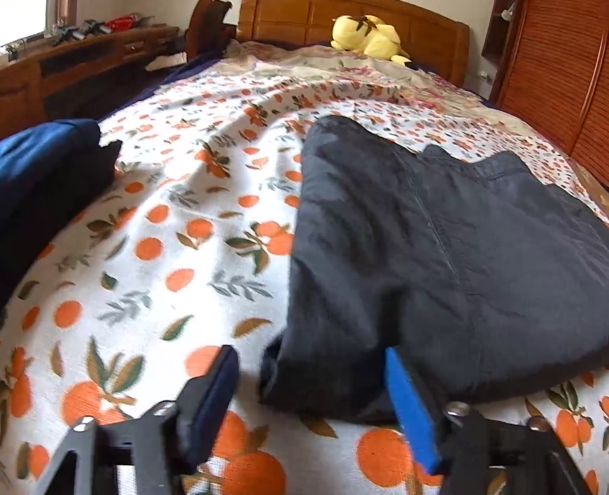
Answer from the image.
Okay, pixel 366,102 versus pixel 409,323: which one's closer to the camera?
pixel 409,323
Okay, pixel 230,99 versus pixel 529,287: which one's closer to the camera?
pixel 529,287
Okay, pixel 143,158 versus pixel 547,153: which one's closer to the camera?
pixel 143,158
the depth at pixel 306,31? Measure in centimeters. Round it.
135
